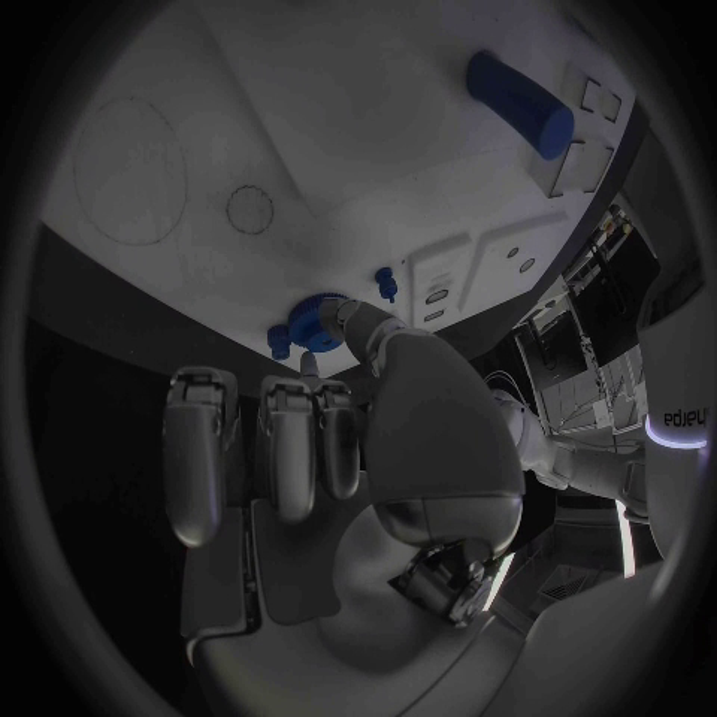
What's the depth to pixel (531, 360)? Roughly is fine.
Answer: ~1.40 m
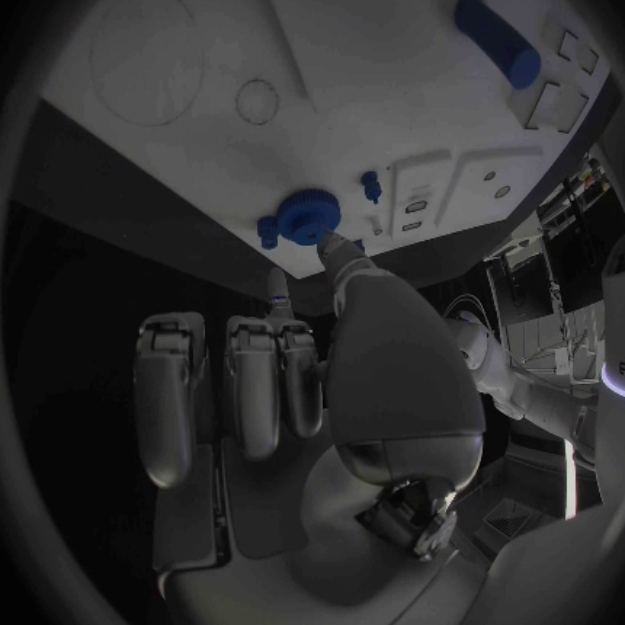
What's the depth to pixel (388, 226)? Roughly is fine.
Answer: ~0.22 m
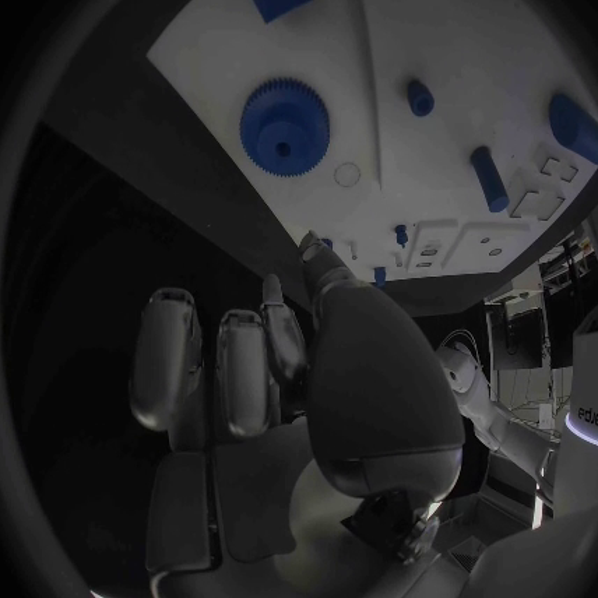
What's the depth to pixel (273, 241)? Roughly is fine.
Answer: ~0.25 m
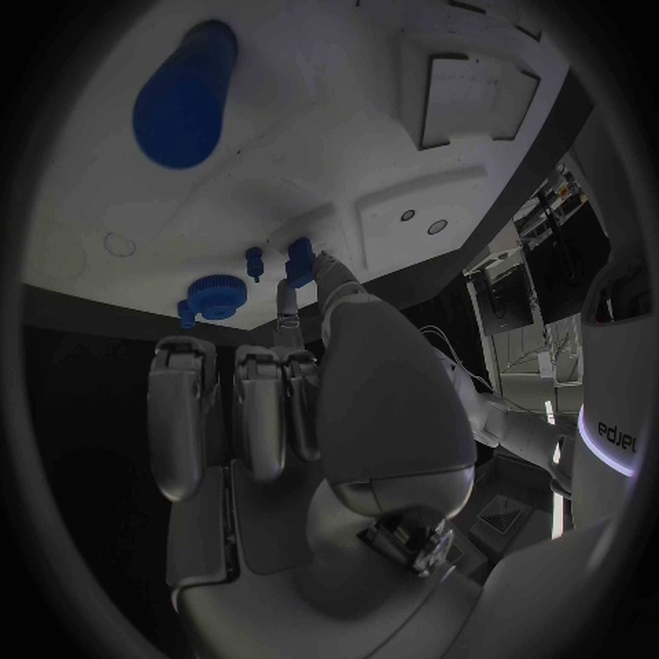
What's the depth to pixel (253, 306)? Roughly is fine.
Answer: ~0.24 m
